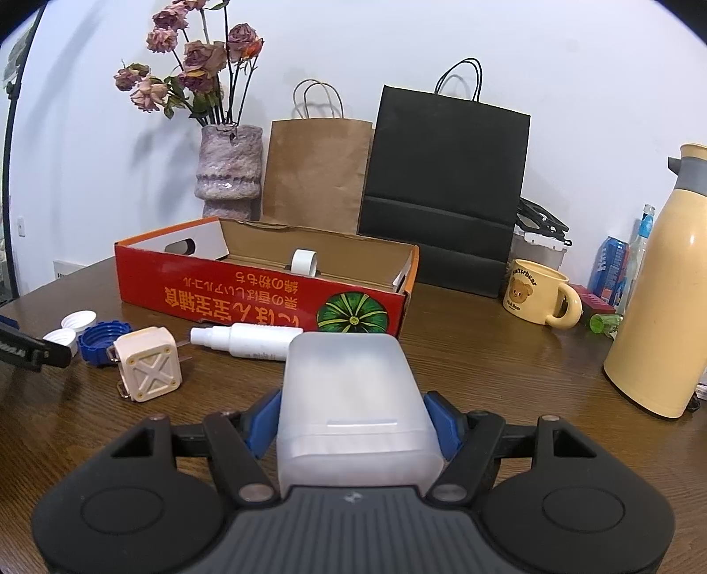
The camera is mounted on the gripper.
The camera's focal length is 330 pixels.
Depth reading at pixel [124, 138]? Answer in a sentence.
The camera is separated from pixel [124, 138] by 64.9cm.
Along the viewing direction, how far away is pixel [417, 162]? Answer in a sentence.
Pixel [417, 162] lies at roughly 48.2cm from the camera.
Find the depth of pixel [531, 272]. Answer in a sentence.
From where the picture was taken, pixel [531, 272] is about 43.1cm away.
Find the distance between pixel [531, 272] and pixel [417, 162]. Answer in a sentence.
distance from pixel [531, 272] to pixel [417, 162] is roughly 24.7cm
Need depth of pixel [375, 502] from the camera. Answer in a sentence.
Along the camera's viewing axis, pixel [375, 502] is 5.4cm out.
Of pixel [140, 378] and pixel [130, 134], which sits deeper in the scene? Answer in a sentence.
For pixel [140, 378] versus pixel [130, 134], the deeper object is pixel [130, 134].
